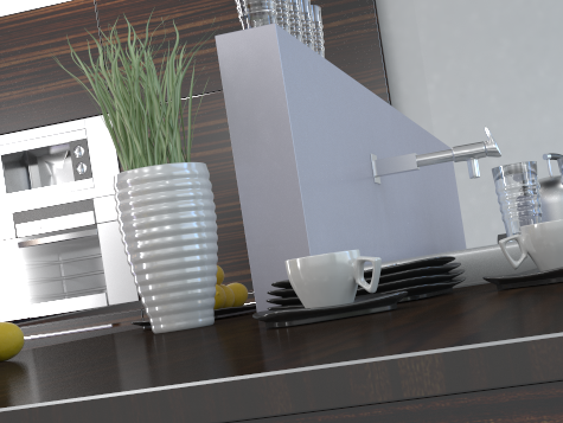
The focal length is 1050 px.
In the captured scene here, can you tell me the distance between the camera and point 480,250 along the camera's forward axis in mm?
1546

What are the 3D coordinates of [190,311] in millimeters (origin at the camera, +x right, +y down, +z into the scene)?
(-135, 149, 1571)

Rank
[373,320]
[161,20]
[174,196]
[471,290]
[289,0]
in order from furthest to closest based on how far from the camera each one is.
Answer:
[161,20] → [289,0] → [174,196] → [471,290] → [373,320]

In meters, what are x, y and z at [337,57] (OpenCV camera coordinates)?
(0.27, -0.73, 5.06)

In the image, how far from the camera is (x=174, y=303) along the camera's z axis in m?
1.57

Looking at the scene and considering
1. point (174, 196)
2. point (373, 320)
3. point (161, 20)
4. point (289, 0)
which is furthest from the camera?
point (161, 20)

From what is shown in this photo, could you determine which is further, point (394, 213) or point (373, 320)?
point (394, 213)

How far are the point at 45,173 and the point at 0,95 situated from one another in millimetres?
481

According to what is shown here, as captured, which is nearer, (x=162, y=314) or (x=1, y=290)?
(x=162, y=314)

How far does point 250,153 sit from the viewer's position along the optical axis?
5.41ft

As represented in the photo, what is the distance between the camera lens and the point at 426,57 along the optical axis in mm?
4999

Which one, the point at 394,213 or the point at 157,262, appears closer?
the point at 157,262

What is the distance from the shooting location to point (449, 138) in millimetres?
4955

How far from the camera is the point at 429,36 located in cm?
500

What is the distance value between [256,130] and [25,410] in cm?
114

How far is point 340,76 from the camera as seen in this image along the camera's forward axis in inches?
81.3

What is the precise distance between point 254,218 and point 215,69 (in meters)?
3.66

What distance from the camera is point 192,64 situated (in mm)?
5261

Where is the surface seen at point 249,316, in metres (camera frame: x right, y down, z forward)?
(-0.05, 0.18, 1.76)

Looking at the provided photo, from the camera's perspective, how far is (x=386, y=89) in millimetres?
4985

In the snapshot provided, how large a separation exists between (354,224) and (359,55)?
3.16 m

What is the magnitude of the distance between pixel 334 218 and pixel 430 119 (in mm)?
3258

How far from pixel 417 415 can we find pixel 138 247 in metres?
1.12
